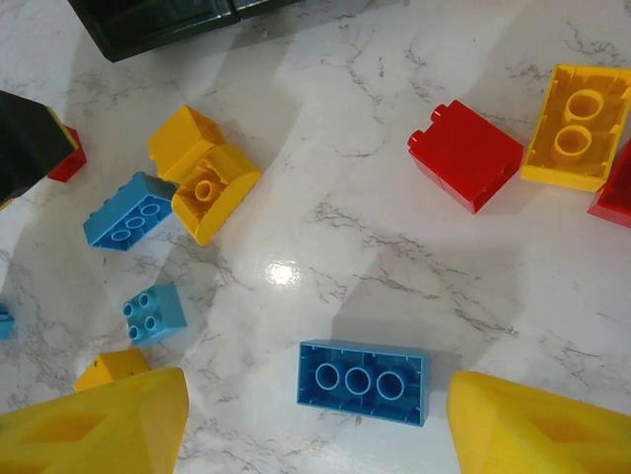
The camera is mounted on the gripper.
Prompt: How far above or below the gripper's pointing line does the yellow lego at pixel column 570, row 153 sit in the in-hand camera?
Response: up: 3.7 cm

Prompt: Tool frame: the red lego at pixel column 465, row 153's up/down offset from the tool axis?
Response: up: 3.5 cm

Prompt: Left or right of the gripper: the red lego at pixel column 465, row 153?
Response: right

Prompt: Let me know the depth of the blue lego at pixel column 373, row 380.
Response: 18.6 cm

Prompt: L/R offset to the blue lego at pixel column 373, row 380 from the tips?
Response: right: 2.6 cm

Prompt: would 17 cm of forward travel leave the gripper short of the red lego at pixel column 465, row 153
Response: no

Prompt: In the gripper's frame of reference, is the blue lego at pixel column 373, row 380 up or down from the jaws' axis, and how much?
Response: down: 6.7 cm

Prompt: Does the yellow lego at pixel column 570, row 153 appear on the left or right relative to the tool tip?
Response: right

